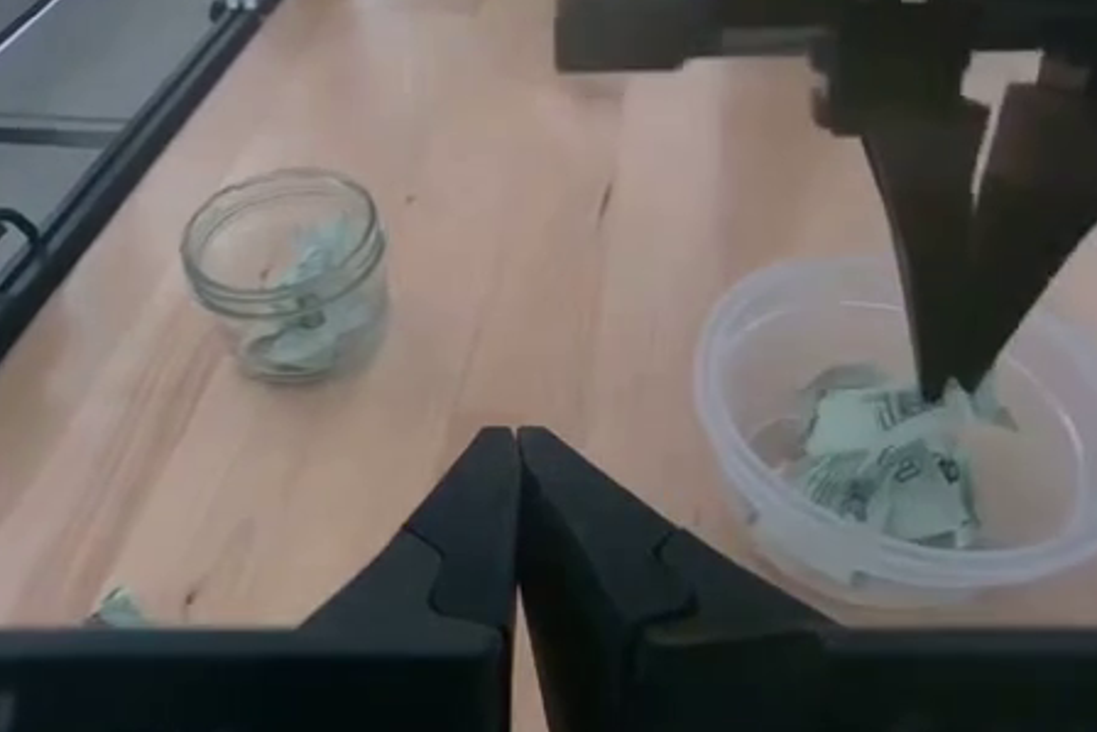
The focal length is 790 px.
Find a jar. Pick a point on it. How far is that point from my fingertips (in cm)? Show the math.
Where the fingertips would meet: at (524, 479), depth ≈ 10.9 cm
Jar: at (282, 241), depth ≈ 29.9 cm
Ahead = object depth - fingertip depth = 29.9 - 10.9 = 19.0 cm
Right of the fingertips ≈ -7.3 cm
Down from the fingertips ≈ -5.7 cm
Total distance = √(ahead² + right² + down²) = √(19.0² + (-7.3)² + (-5.7)²) = 21.1 cm
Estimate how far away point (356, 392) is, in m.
0.287
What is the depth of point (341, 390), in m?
0.289
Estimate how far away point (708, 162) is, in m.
0.363
